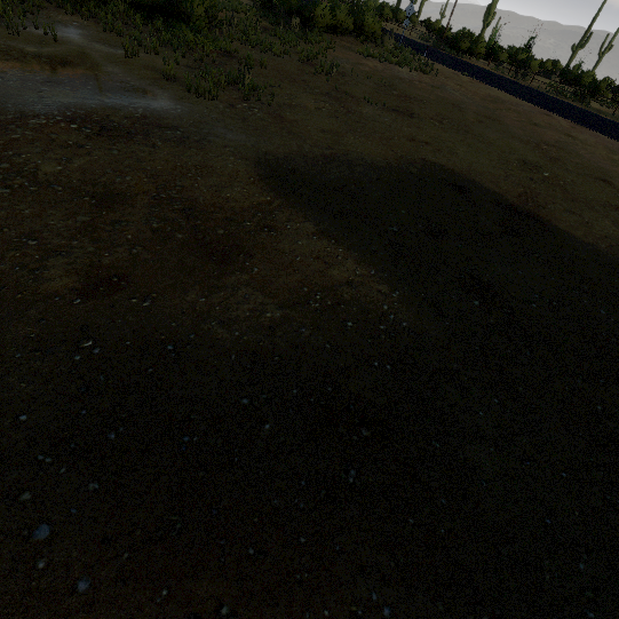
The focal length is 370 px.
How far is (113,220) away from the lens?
15.8 ft

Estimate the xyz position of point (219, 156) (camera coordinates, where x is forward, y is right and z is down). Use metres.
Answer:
(6.84, -1.62, -2.76)

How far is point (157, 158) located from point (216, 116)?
3.10 meters

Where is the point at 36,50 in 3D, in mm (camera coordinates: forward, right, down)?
(9872, -6882, -6502)

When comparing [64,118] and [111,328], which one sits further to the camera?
[64,118]

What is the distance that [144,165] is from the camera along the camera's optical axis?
612 cm

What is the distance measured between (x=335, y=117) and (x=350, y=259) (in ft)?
25.3

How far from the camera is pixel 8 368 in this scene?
9.78 feet

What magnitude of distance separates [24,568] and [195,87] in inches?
402

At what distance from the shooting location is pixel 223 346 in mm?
3584

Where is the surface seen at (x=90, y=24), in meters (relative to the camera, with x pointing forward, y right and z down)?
(13.50, -7.54, -9.84)

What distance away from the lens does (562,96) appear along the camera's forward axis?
94.6 ft

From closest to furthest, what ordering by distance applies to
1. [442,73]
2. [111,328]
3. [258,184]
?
[111,328] → [258,184] → [442,73]

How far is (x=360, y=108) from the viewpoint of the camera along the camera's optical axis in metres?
12.4

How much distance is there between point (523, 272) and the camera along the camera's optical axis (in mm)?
5940

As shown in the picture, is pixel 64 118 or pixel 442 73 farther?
pixel 442 73

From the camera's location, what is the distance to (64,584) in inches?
80.0

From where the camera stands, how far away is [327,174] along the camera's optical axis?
7.34m

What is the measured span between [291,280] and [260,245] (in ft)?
2.66

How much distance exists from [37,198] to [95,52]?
8849mm

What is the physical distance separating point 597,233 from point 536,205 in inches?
57.8

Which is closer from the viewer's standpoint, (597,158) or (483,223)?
(483,223)

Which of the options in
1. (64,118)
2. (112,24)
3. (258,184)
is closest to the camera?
(258,184)
